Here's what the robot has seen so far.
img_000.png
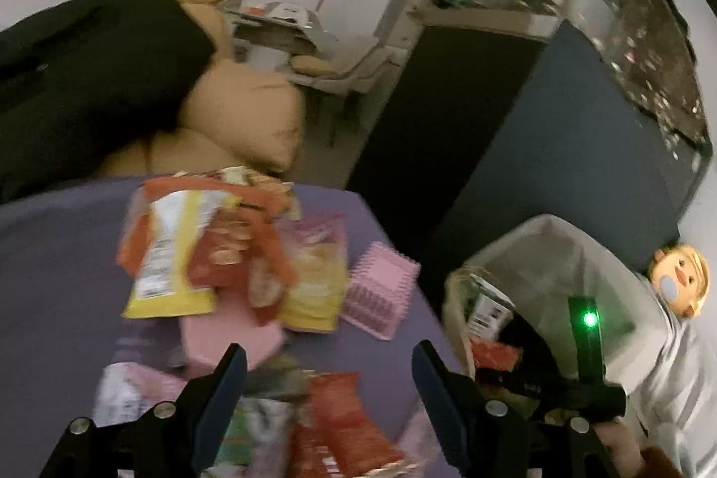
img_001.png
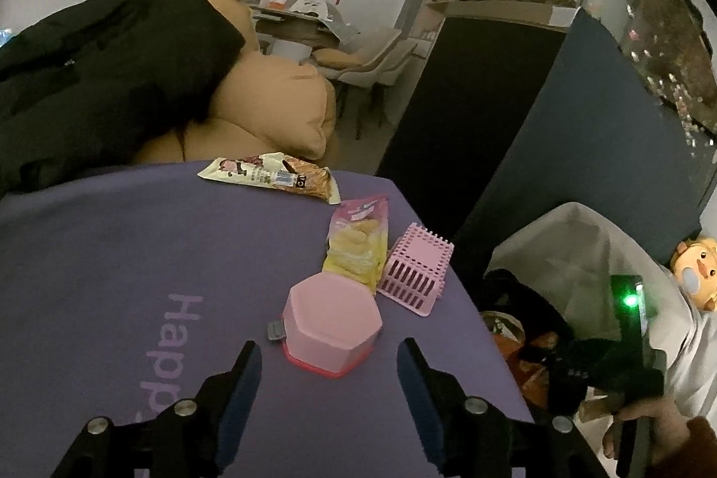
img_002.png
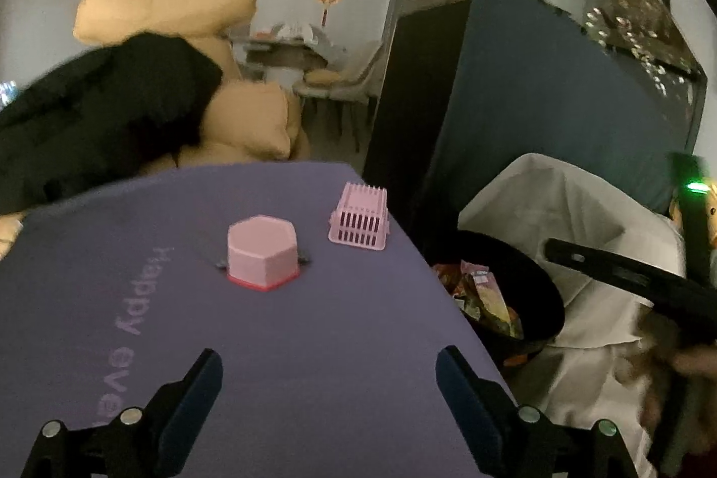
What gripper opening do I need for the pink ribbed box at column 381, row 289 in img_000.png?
2.1 in
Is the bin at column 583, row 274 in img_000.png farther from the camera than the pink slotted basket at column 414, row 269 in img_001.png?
yes
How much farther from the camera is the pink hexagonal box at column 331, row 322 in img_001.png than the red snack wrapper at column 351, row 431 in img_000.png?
1.2 in
